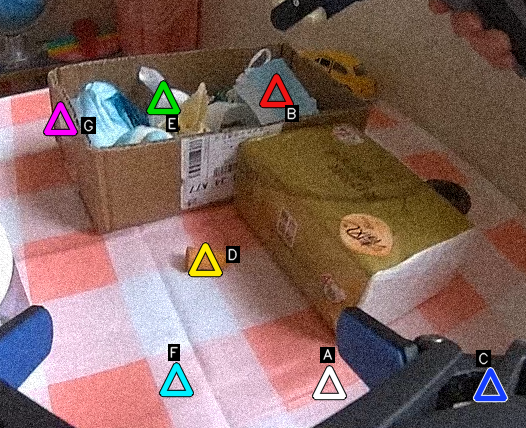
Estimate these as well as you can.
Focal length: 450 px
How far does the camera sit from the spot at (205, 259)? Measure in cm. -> Roughly 27.1 cm
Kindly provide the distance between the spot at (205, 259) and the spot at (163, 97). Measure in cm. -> Roughly 15.2 cm
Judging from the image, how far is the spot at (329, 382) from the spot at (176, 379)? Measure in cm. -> Roughly 8.2 cm
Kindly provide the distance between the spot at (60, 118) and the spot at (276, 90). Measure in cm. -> Roughly 17.0 cm
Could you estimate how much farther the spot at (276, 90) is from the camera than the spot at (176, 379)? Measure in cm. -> Roughly 12.7 cm
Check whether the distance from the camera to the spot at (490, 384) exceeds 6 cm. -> Yep
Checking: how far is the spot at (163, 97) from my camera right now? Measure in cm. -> Roughly 34.8 cm
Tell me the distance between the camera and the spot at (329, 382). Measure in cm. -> Roughly 22.8 cm
